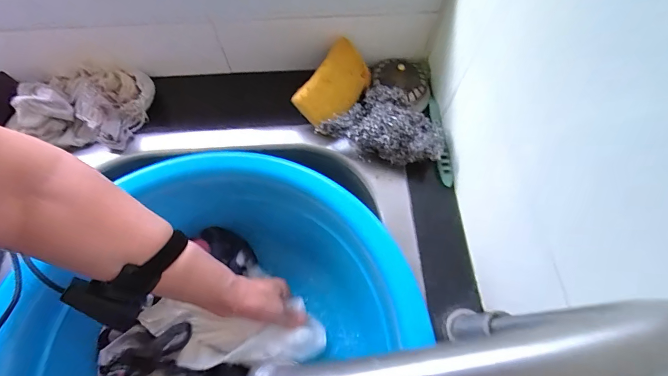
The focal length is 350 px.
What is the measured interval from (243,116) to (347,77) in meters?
0.172

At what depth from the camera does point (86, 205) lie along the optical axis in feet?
0.961

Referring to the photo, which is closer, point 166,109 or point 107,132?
point 107,132

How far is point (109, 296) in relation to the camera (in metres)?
0.342

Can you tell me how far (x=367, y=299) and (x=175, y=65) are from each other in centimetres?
40.2

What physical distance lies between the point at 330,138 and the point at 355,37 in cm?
13.2

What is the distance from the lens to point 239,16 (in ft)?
1.343

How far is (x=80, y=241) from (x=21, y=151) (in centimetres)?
8.3

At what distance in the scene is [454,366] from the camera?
0.295ft

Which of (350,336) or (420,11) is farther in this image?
(350,336)

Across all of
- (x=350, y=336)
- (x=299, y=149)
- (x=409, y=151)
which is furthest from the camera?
(x=350, y=336)

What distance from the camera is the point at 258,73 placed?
48.5 cm

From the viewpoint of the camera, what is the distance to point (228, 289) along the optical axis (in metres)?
0.395

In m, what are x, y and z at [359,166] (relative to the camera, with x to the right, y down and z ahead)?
(0.031, -0.026, 0.427)

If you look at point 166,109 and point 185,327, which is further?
point 166,109

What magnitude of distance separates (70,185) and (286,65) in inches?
11.55

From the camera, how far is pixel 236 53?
0.458 m

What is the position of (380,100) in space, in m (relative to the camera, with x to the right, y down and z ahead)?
(0.054, -0.104, 0.413)

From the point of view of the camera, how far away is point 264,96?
497 millimetres

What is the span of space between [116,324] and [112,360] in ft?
0.396

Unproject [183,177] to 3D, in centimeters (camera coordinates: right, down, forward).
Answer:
(-18.6, -1.3, 43.1)

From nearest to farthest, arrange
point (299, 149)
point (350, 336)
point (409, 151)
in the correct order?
point (409, 151) → point (299, 149) → point (350, 336)

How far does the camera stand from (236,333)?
43.4 cm
